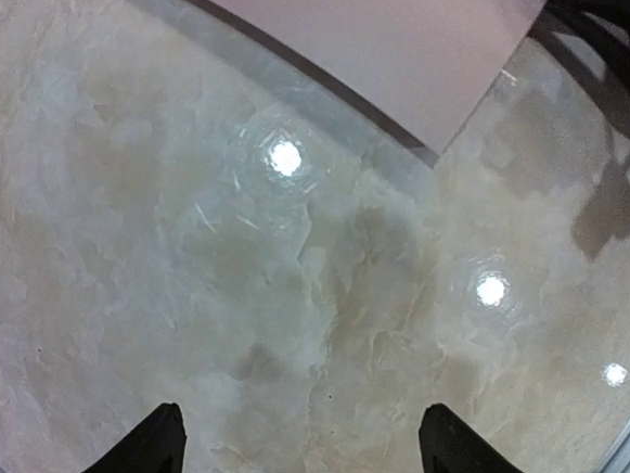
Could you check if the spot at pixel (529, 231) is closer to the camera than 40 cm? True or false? True.
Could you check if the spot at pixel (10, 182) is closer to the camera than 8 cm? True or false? False.
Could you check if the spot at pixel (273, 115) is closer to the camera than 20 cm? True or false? True.
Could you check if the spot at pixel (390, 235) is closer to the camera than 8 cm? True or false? False.
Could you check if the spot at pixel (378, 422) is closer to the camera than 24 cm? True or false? True.
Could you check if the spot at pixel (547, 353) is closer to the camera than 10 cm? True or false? False.
